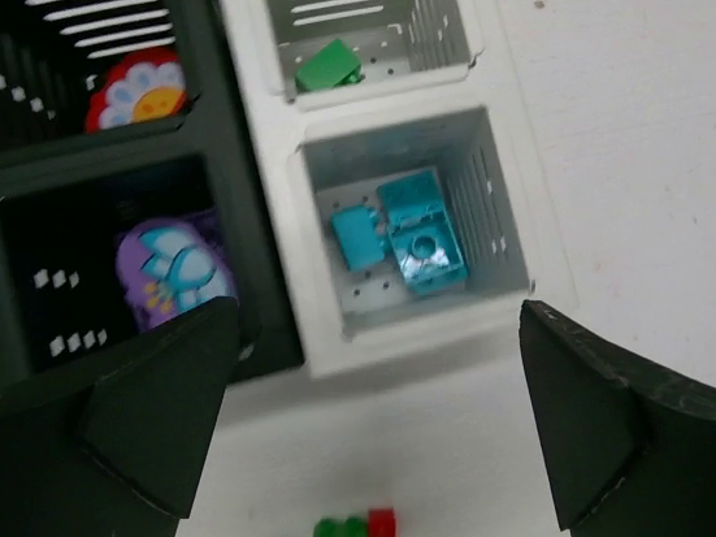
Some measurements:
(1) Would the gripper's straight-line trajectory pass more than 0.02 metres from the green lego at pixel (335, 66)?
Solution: Yes
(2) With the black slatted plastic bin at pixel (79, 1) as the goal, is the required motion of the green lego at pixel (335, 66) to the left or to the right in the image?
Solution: Left
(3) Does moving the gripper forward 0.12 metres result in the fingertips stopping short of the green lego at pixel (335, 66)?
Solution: Yes
